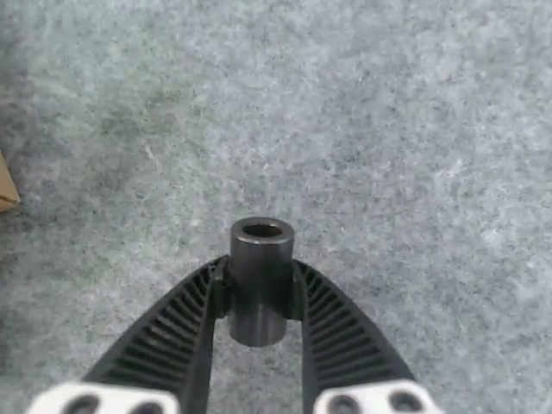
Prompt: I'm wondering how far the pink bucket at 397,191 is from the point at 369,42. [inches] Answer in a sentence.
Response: I'd need a view that shows the pink bucket, and this one doesn't.

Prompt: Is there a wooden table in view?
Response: No.

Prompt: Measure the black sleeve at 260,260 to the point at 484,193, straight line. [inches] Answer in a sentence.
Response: The actual distance between the black sleeve at 260,260 and the point at 484,193 is close to 4.1 in.

